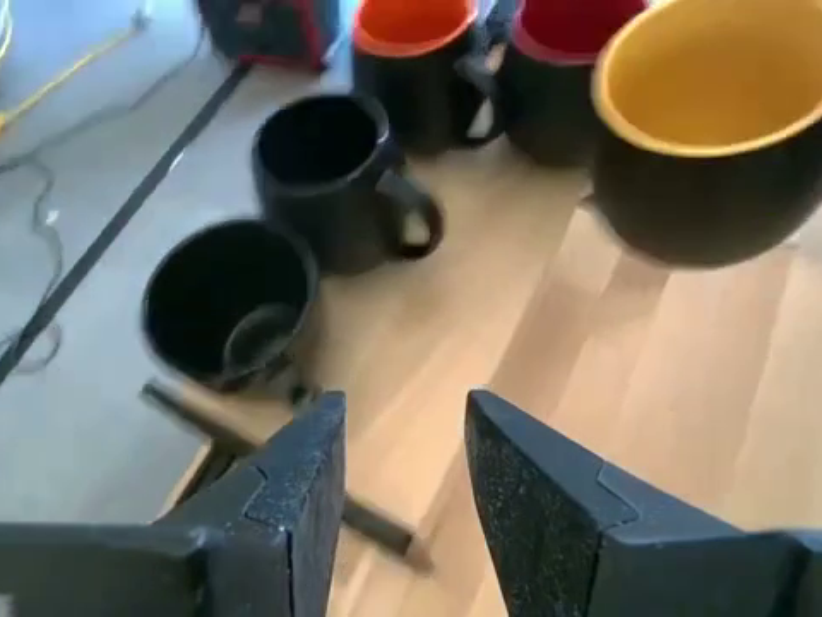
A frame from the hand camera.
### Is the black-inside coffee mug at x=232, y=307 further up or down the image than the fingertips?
Up

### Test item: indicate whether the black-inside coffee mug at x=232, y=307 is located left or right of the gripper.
Left

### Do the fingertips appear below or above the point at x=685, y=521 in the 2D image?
Above

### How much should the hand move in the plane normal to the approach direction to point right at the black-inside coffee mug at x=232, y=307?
Left by 9.6 centimetres, then down by 7.4 centimetres

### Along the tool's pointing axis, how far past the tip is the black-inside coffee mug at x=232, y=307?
Approximately 27.2 centimetres

